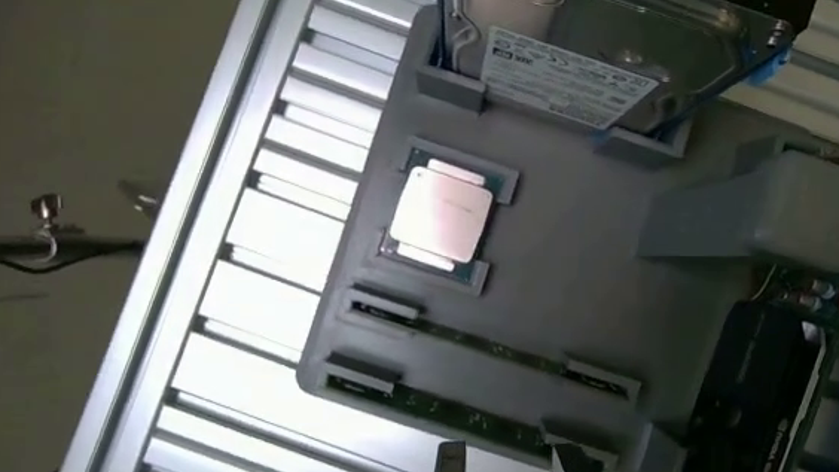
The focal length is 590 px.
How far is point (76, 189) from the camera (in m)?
1.16
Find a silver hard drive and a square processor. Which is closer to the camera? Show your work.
Silver hard drive: at (570, 34), depth ≈ 19.1 cm
Square processor: at (444, 206), depth ≈ 28.4 cm
Comparison: 19.1 < 28.4
Answer: silver hard drive
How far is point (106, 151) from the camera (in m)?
1.16
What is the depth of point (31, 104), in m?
1.17
